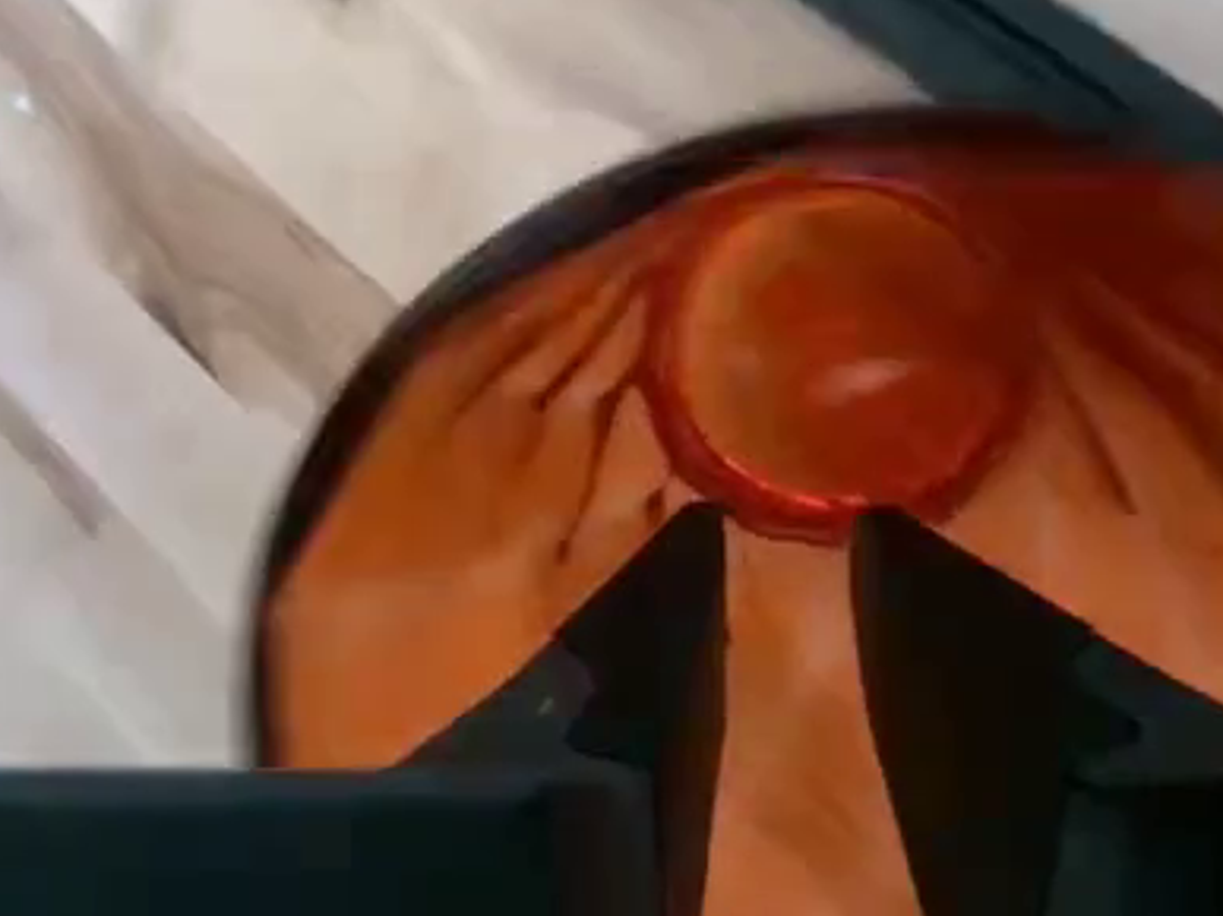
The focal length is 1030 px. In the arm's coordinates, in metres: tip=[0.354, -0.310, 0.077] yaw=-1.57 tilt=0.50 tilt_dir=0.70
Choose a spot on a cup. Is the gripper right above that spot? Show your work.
Cup: at (927, 491)
Where the gripper would land: (896, 492)
Gap right in the picture ≈ 0.005 m
Gap up in the picture ≈ 0.001 m
Picture right, in the arm's axes = (cos(yaw), sin(yaw)) = (cos(-1.57), sin(-1.57)) = (0.001, -1.000)
Picture up, in the arm's axes = (-sin(yaw), cos(yaw)) = (1.000, 0.001)
Move = gap right × picture right + gap up × picture up = 0.005 × (0.001, -1.000) + 0.001 × (1.000, 0.001) = (0.001, -0.005) m
Goal = tip + move = (0.354, -0.310) + (0.001, -0.005) = (0.355, -0.315) m
Length of the move = √(0.001² + (-0.005)²) = 0.005 m
Lined up (within 0.02 m)? 0.005 < 0.02, so yes
